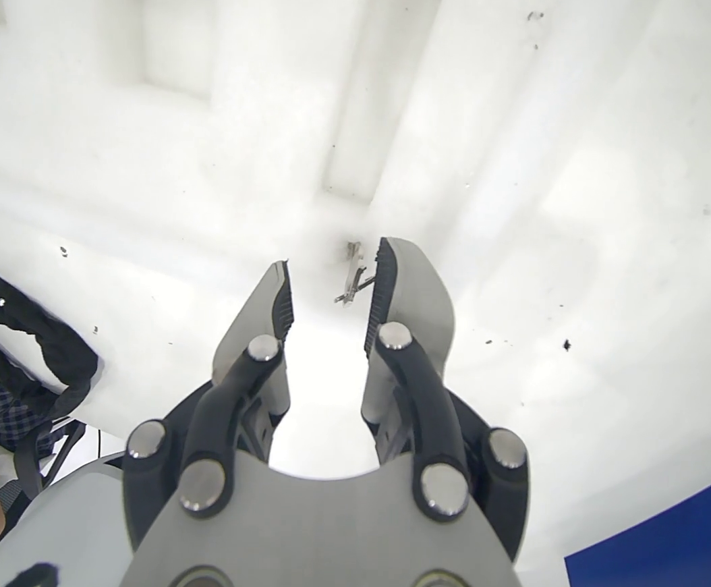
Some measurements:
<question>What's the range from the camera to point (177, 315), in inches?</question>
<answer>9.6</answer>
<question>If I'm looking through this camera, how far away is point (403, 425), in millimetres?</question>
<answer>75</answer>
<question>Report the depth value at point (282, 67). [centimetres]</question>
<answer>10.9</answer>
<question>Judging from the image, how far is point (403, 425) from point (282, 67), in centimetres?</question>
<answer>12.3</answer>
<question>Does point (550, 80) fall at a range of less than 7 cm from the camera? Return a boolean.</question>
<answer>False</answer>
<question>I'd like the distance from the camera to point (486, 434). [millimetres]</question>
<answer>76</answer>
